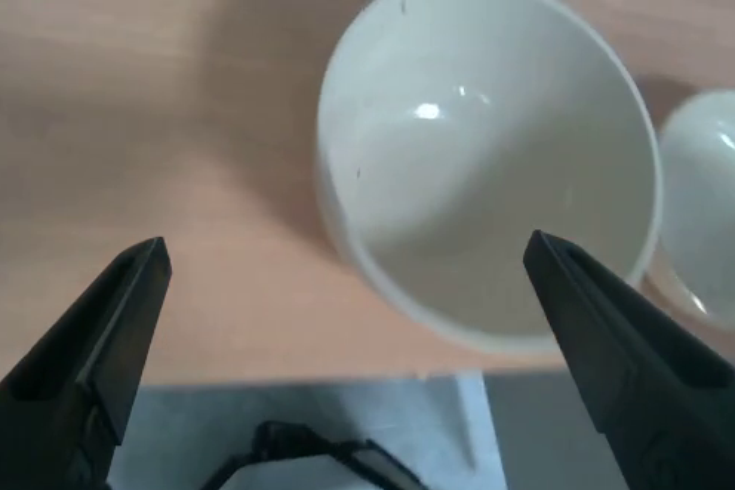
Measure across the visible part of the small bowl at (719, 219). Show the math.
Actual size: about 13.6 cm
Opposite edges: (719, 91), (719, 324)
Size in the image = 324 - 91 = 233 px
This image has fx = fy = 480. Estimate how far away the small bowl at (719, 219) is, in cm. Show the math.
Depth = focal length * actual size / size in the image = 480 * 13.6 / 233 = 28.0 cm
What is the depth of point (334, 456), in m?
0.78
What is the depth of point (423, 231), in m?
0.24
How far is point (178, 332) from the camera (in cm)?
21.3
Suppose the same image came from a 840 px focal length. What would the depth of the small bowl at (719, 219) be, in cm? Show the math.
Depth = focal length * actual size / size in the image = 840 * 13.6 / 233 = 49.0 cm
